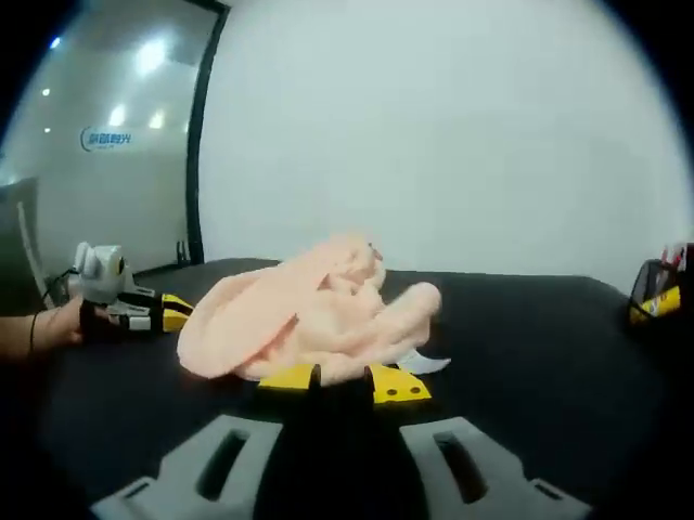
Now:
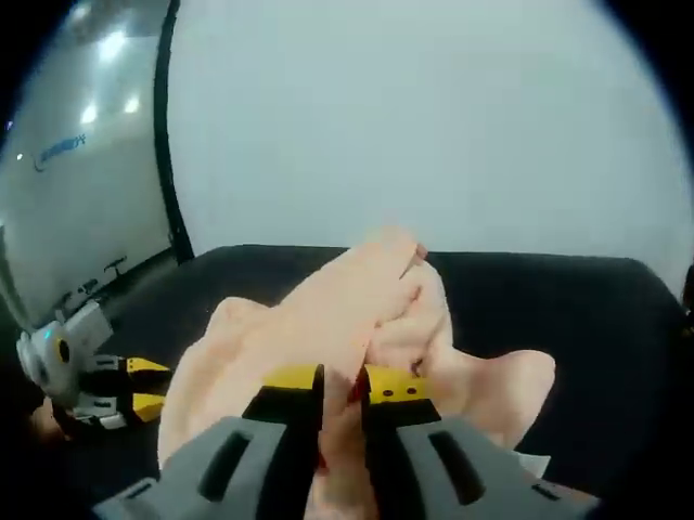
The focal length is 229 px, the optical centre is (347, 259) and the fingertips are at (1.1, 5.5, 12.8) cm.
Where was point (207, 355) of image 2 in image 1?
[230, 284]
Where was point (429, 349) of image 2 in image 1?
[362, 286]
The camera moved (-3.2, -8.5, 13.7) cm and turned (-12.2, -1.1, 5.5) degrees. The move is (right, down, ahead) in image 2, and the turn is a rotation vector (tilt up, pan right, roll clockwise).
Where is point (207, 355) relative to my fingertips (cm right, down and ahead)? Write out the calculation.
Match in image 1: (230, 284)
Lens distortion: too large to triangulate
Depth ~ 13.5 cm
Right of the camera ~ -10.3 cm
Down from the camera ~ 7.1 cm
From the fingertips = (right, down, depth) - fingertips = (-10.3, 7.1, 13.5) - (1.1, 5.5, 12.8) = (-11.4, 1.6, 0.7) cm
Would the fingertips close on that exact spot? no
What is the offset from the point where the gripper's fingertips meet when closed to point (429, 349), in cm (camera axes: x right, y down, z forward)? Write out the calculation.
Match in image 1: (362, 286)
Lens distortion: too large to triangulate
Depth ~ 13.5 cm
Right of the camera ~ 5.4 cm
Down from the camera ~ 5.9 cm
From the fingertips = (right, down, depth) - fingertips = (5.4, 5.9, 13.5) - (1.1, 5.5, 12.8) = (4.3, 0.4, 0.7) cm
Would the fingertips close on that exact spot? maybe
